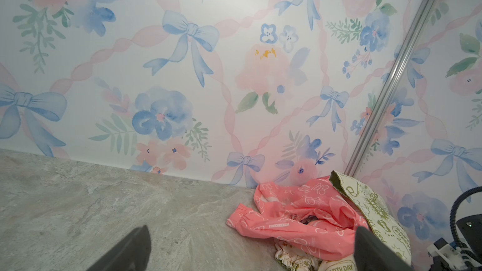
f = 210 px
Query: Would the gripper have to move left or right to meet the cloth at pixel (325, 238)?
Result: right
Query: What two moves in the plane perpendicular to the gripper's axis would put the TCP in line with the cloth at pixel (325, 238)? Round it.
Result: right by 15 centimeters; down by 29 centimeters
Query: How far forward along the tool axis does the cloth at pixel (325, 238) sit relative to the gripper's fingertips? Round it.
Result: approximately 21 centimeters
